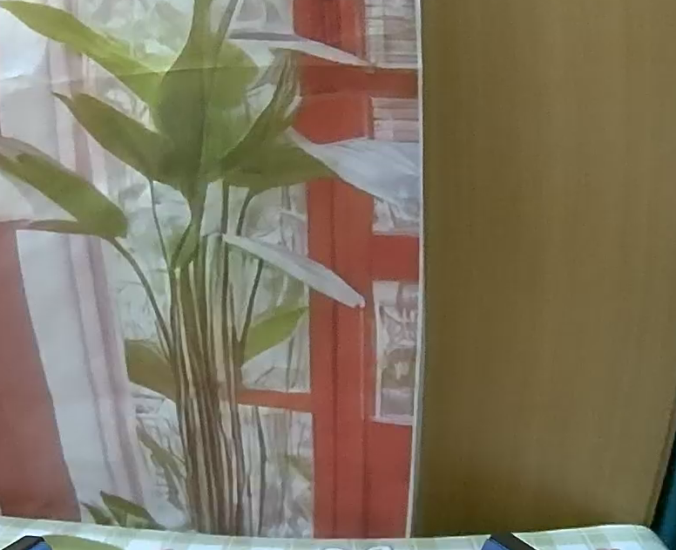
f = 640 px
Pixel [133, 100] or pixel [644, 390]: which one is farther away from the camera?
pixel [644, 390]
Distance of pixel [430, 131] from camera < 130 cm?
yes
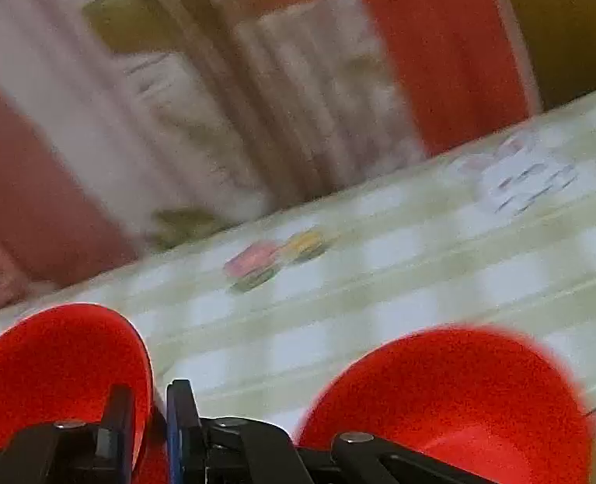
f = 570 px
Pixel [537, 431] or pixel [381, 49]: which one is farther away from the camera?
pixel [381, 49]
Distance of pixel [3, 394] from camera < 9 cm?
no
